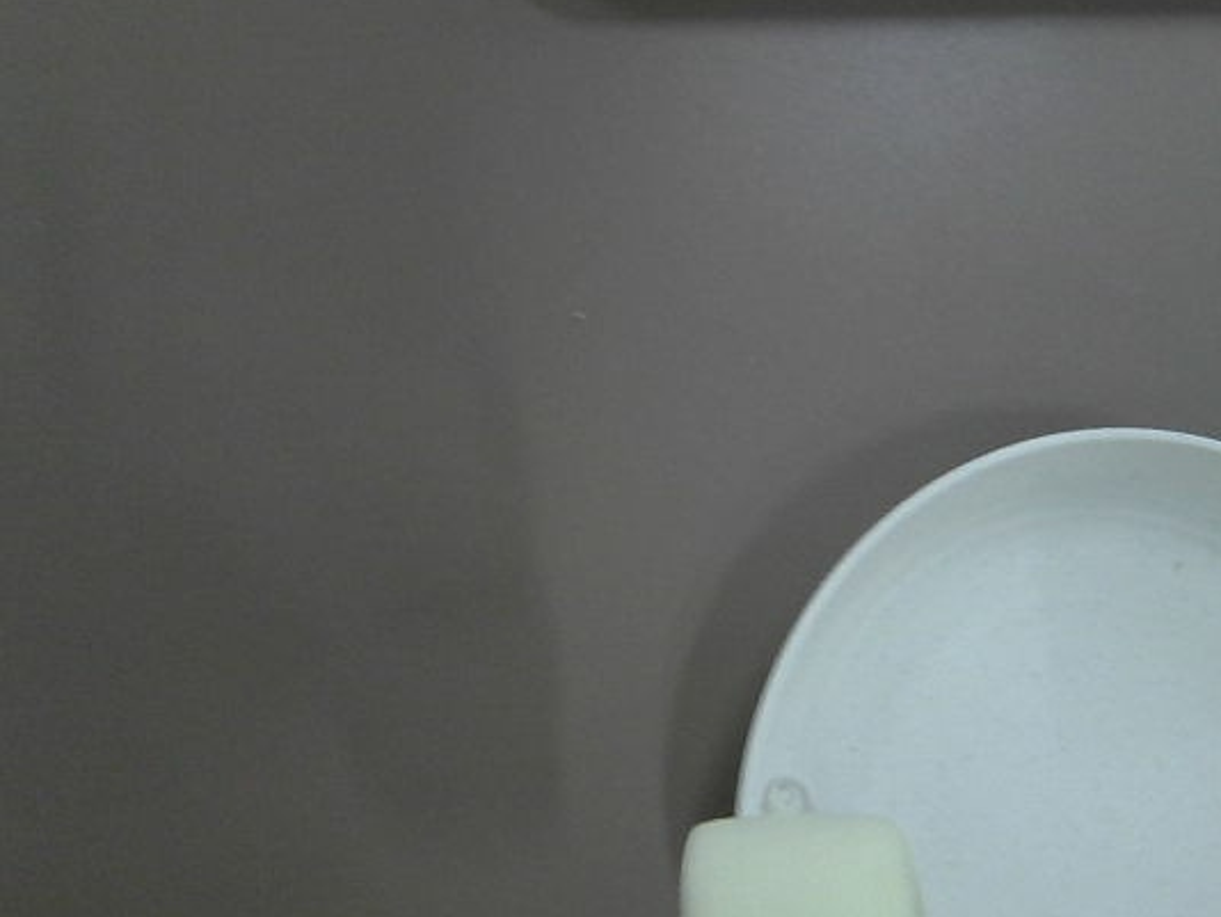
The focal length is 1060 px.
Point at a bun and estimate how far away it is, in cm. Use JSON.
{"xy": [801, 911], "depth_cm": 12.7}
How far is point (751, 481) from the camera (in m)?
0.284
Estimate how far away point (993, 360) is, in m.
0.298
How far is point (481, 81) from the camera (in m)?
0.298
